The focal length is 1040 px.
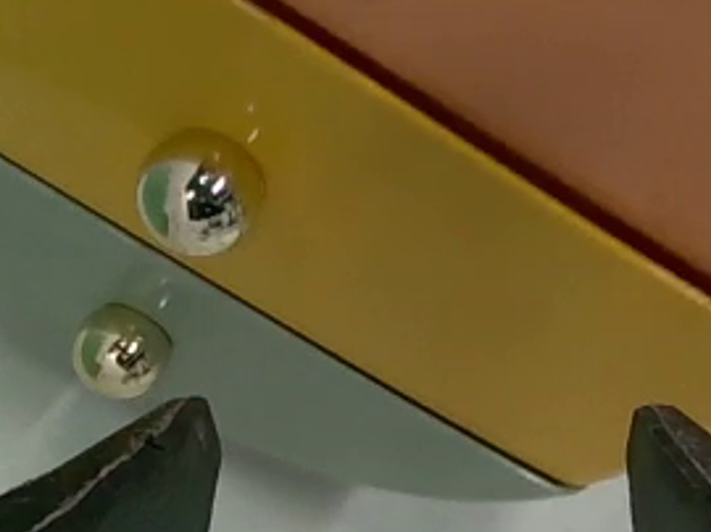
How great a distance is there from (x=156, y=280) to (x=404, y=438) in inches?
2.62

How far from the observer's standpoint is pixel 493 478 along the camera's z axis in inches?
9.34

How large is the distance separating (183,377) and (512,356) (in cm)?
9.8

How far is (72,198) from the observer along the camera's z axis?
0.718 feet

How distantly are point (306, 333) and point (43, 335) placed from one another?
109mm

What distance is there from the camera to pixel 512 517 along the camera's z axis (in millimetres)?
337

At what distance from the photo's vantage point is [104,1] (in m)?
0.170

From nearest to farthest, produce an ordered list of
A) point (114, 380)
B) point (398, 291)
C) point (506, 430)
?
point (398, 291) < point (506, 430) < point (114, 380)

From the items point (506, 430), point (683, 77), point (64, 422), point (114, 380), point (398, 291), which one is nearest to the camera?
point (683, 77)

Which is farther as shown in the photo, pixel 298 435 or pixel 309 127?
pixel 298 435

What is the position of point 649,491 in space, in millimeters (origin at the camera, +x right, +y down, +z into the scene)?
(38, 29, 130)

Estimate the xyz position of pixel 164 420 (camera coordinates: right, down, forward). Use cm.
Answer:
(-2.4, 2.0, 13.6)

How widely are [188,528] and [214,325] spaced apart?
0.318 feet

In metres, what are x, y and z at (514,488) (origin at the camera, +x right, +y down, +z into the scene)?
(0.037, 0.052, 0.238)

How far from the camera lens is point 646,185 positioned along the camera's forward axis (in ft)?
0.517

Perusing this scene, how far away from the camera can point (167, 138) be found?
0.187 metres

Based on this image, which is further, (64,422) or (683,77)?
(64,422)

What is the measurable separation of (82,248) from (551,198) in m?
0.114

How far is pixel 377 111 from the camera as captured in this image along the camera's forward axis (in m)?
0.164

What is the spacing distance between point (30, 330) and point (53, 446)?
0.109 feet

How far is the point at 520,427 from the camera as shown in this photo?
21.5 cm

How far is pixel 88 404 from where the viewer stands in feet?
1.007

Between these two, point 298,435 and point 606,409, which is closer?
point 606,409
